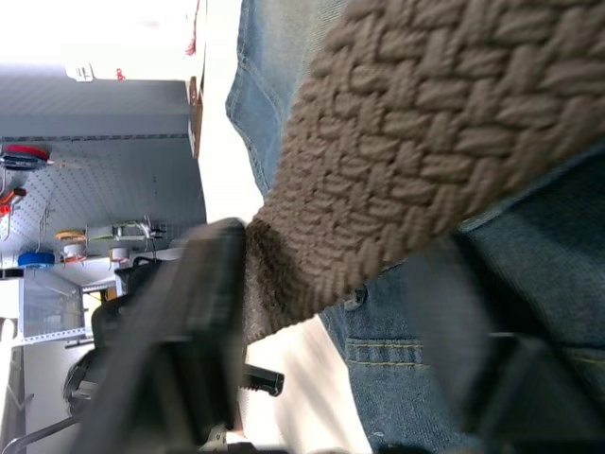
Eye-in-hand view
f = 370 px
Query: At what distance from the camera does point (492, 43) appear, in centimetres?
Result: 6.0 centimetres from the camera.
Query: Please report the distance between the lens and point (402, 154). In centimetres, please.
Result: 5.8 centimetres.
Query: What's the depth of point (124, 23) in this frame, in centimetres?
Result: Its depth is about 70.5 centimetres.
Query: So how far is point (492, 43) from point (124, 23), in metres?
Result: Best guess: 0.819 metres.
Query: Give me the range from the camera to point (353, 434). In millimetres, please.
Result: Close to 232 millimetres.
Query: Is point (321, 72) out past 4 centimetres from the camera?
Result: Yes.
